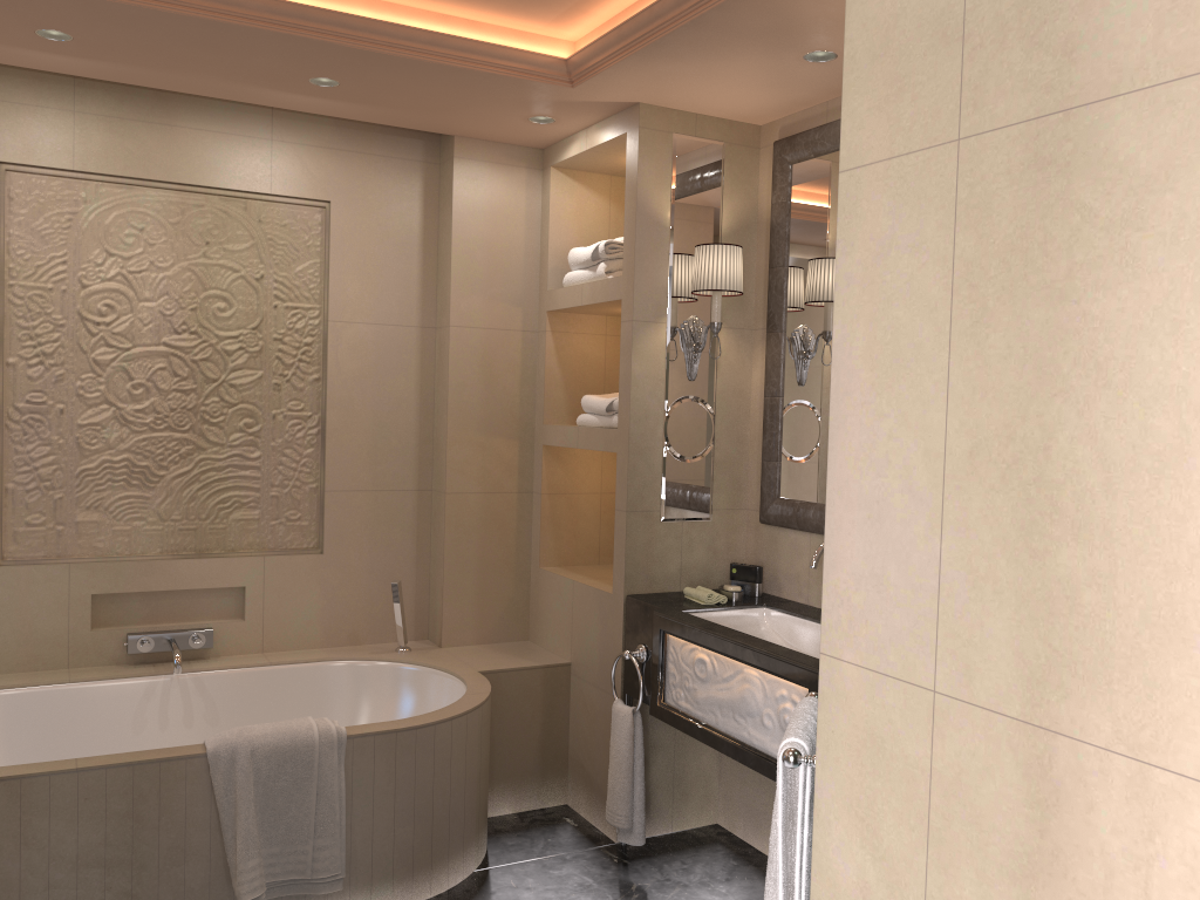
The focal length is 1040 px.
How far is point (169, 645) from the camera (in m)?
3.529
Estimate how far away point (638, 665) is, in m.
3.344
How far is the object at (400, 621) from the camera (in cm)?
391.8
